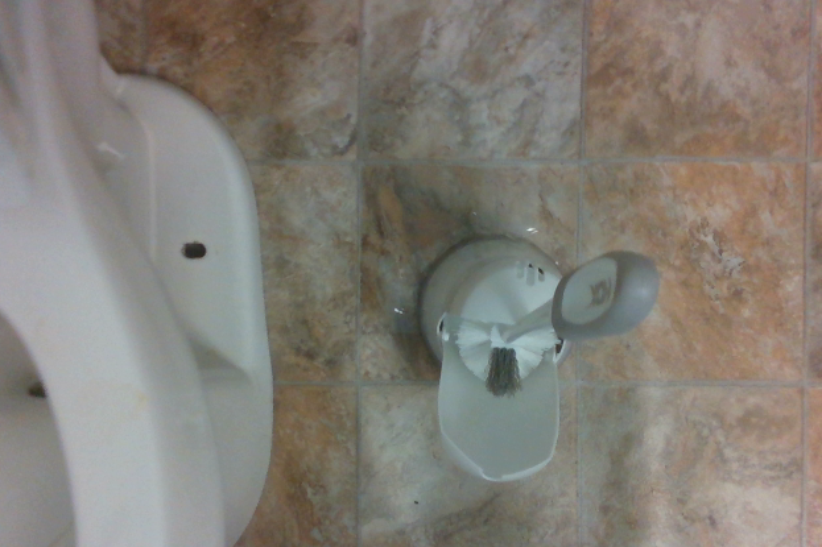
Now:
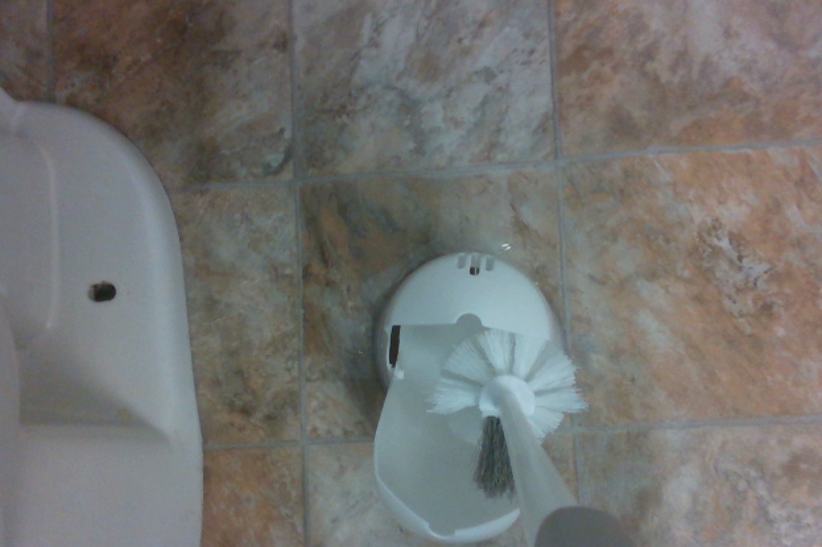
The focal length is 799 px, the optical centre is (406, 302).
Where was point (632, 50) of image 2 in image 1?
[650, 72]
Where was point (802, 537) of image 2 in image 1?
[748, 473]
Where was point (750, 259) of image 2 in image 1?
[728, 253]
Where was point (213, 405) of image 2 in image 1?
[283, 348]
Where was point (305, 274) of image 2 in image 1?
[363, 243]
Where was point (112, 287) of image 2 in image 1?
[203, 247]
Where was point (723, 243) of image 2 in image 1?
[708, 239]
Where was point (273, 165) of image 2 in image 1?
[340, 146]
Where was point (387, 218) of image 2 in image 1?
[435, 200]
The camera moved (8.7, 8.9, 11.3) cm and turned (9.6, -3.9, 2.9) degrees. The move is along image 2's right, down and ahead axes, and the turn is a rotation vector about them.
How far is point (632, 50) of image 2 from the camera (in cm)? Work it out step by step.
Match in image 1: (650, 72)
Lens distortion: small
Without the rotation = (650, 72) rotated by (-9.6, 3.9, -2.9) degrees = (693, 195)
Disparity in y = 195 - 50 = 145 px
Pixels from centre = 195 - 302 = -107 px
Depth = (focal length · move down - pixels from centre · move ahead) / disparity = (799 · 8.9 - (-107) · 11.3) / 145 = (7111.1 - (-1209.1)) / 145 = 8320.2 / 145 = 57.4 cm
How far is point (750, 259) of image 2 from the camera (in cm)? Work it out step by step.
Match in image 1: (728, 253)
Lens distortion: small
Without the rotation = (728, 253) rotated by (-9.6, 3.9, -2.9) degrees = (794, 370)
Disparity in y = 370 - 259 = 111 px
Pixels from centre = 370 - 302 = 68 px
Depth = (focal length · move down - pixels from centre · move ahead) / disparity = (799 · 8.9 - 68 · 11.3) / 111 = (7111.1 - 768.4) / 111 = 6342.7 / 111 = 57.1 cm
